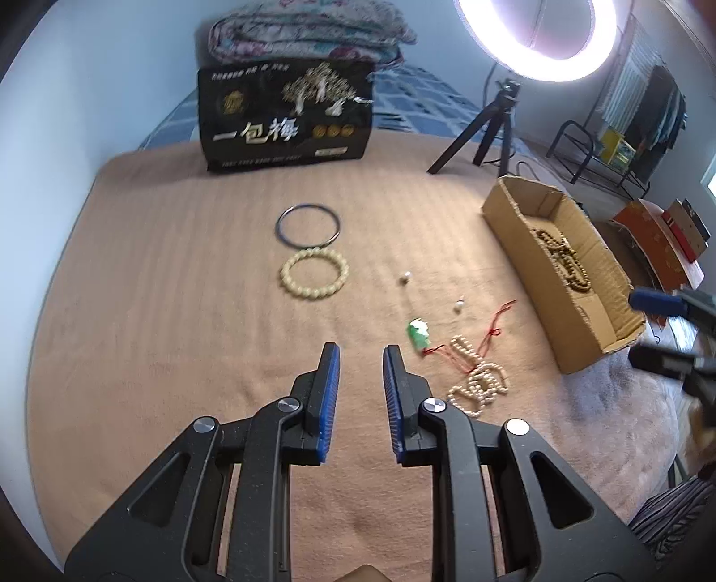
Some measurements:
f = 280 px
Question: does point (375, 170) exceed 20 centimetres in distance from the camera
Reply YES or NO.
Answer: YES

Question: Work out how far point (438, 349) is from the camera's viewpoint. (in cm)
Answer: Somewhere near 23.1 centimetres.

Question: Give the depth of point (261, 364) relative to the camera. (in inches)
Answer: It's about 7.9 inches away.

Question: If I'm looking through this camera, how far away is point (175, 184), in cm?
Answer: 30.5 centimetres.

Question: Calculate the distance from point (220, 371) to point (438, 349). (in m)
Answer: It comes to 0.185 metres.

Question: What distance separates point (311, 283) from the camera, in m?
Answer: 0.252 metres or so.

